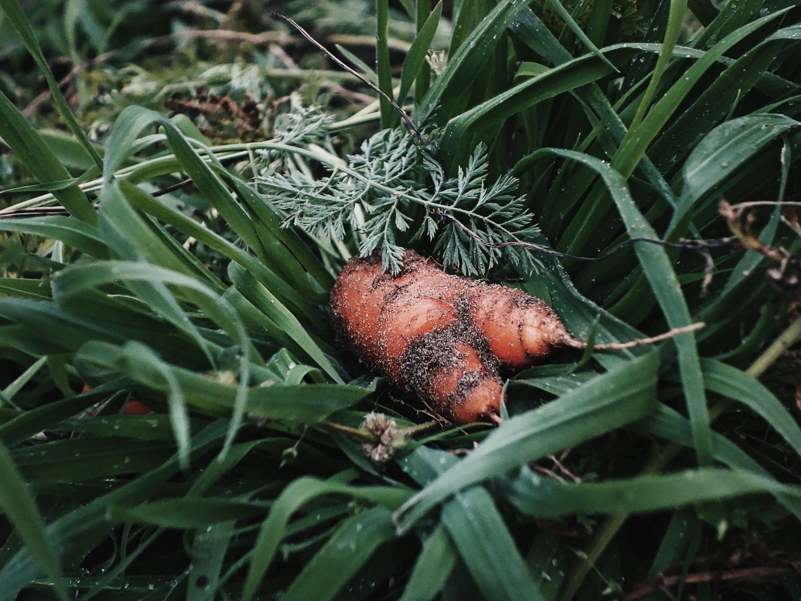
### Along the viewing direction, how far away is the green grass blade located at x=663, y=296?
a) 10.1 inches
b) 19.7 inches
a)

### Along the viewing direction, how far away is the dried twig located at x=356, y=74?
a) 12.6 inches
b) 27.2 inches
a)

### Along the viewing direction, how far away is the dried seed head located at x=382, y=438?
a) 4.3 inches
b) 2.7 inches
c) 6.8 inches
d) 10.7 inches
d)

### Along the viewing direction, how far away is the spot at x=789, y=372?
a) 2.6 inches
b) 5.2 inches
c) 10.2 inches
c)

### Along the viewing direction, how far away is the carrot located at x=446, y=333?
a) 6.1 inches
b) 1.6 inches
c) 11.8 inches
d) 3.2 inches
c)

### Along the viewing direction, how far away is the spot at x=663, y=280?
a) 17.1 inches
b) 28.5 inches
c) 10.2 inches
c)

